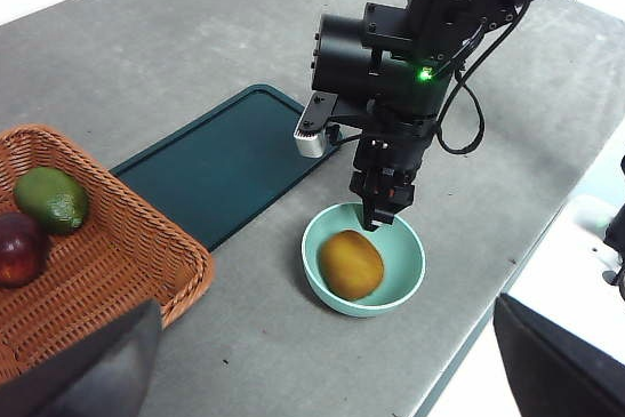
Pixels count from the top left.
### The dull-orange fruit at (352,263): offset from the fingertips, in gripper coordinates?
Right by 21 mm / down by 174 mm / forward by 339 mm

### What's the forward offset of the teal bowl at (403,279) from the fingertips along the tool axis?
340 mm

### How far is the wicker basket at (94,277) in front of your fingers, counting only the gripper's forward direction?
338 mm

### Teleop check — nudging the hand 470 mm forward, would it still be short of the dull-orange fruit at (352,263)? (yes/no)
No

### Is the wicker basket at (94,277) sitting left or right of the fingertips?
Left

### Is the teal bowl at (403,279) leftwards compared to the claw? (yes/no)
No

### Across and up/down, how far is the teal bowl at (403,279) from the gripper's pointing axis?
Right by 72 mm / down by 192 mm

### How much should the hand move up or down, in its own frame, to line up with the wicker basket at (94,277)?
Down by 188 mm

